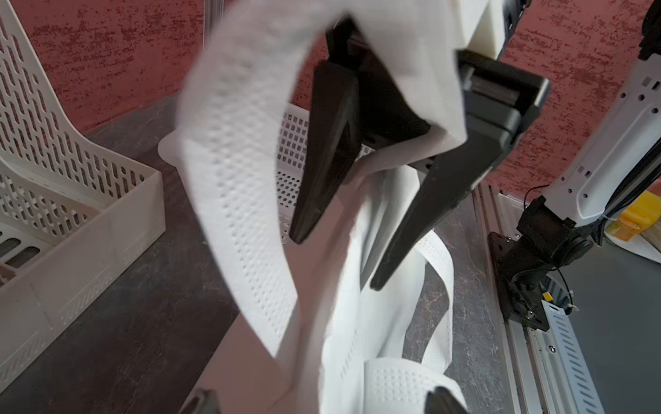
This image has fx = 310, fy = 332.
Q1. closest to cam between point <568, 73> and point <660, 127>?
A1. point <660, 127>

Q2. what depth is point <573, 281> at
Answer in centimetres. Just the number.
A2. 60.3

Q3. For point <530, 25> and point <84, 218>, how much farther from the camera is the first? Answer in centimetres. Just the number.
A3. 33.4

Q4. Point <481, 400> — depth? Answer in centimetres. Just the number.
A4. 36.8

